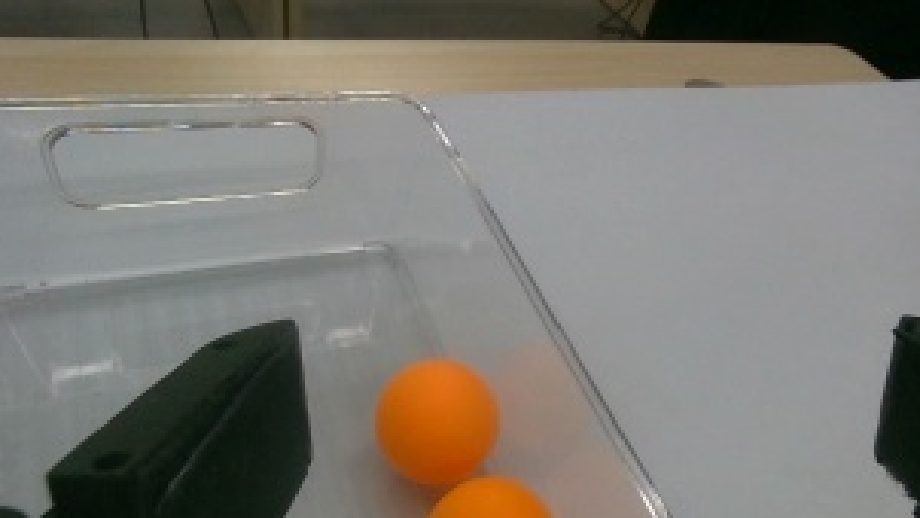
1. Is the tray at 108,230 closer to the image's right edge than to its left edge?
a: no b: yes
a
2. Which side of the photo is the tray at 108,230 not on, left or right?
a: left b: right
b
